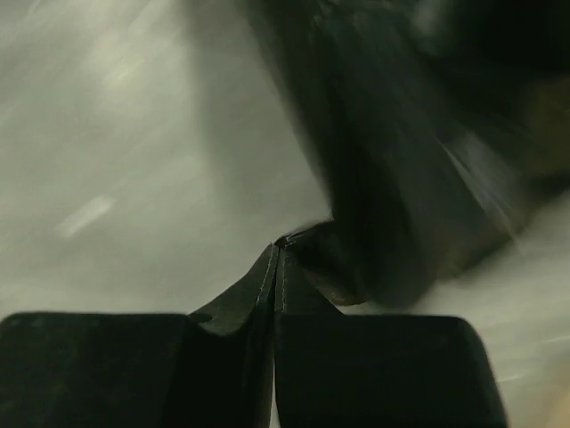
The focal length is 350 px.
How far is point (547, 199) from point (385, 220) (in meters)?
0.10

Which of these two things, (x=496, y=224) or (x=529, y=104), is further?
(x=496, y=224)

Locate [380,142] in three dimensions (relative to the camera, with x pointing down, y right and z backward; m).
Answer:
(-0.037, 0.047, -0.186)

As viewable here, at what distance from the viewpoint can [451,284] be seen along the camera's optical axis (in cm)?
21.8

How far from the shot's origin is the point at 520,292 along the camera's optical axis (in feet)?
0.77

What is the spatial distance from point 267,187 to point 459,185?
0.355 ft

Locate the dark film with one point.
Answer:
(401, 178)

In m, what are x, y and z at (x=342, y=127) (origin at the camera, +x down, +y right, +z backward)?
(-0.044, 0.027, -0.183)

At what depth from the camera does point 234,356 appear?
0.05 m

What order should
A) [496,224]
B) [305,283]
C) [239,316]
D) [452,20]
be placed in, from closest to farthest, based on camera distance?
1. [239,316]
2. [305,283]
3. [452,20]
4. [496,224]

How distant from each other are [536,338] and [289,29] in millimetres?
258

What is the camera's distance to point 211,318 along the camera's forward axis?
0.07 m

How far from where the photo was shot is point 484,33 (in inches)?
6.86

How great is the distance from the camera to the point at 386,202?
0.19 m

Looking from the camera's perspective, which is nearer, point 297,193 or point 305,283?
point 305,283

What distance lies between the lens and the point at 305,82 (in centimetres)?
17.7

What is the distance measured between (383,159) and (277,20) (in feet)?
0.29

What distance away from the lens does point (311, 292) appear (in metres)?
0.10
